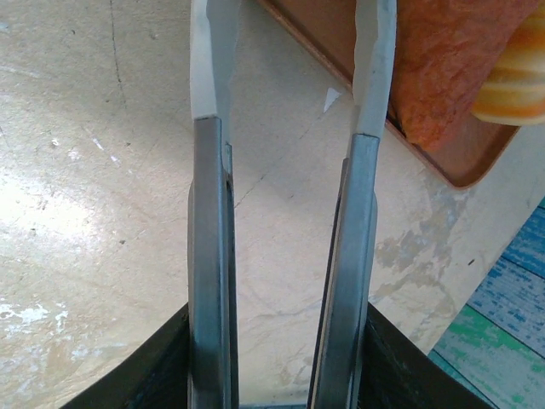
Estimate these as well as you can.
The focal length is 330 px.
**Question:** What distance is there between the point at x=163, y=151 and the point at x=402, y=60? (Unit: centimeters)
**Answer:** 12.9

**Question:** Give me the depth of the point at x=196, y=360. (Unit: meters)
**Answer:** 0.075

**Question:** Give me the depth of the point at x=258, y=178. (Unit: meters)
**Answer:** 0.188

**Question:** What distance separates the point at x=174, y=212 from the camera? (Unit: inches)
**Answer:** 6.8

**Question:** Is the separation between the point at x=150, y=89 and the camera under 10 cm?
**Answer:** No.

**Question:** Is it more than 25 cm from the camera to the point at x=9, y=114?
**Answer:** No.

